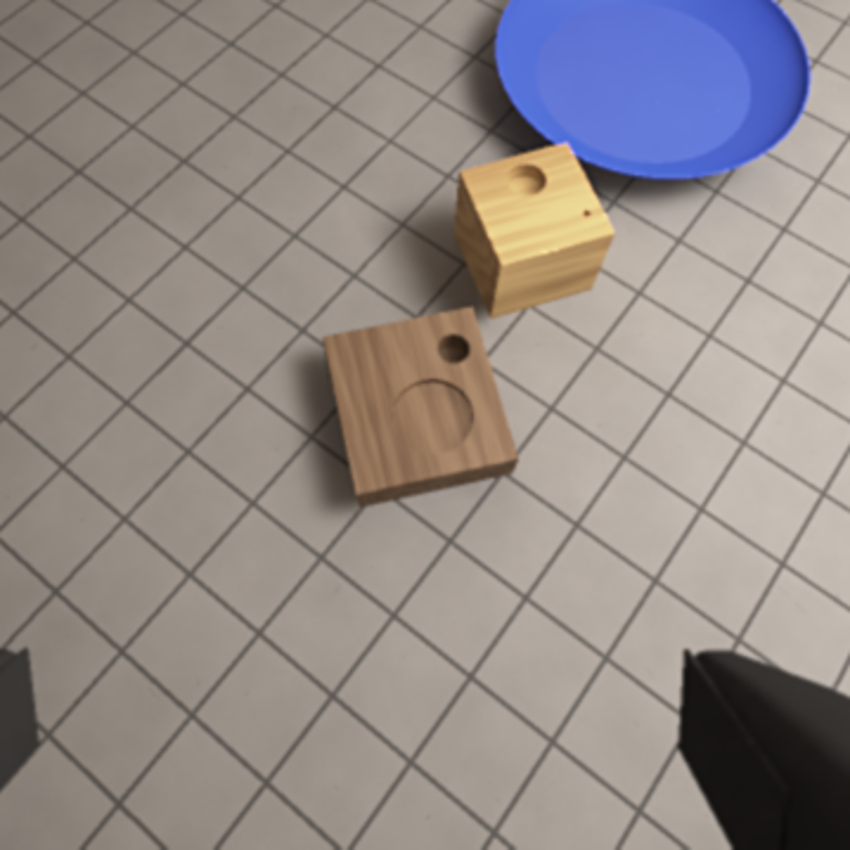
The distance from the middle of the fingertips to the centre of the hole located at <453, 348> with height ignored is 176 mm.
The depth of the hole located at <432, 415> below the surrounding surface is 4 mm.
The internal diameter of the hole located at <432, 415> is 40 mm.
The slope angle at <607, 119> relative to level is 0°.
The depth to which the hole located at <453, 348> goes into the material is 13 mm.
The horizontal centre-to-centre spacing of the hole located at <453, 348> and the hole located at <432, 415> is 39 mm.
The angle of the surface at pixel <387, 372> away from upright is 90°.
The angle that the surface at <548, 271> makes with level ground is 90°.
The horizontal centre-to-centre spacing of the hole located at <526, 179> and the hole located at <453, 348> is 92 mm.
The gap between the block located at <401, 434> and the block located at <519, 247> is 13 mm.
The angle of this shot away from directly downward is 22°.
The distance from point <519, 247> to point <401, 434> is 110 mm.
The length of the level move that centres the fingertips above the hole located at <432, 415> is 138 mm.
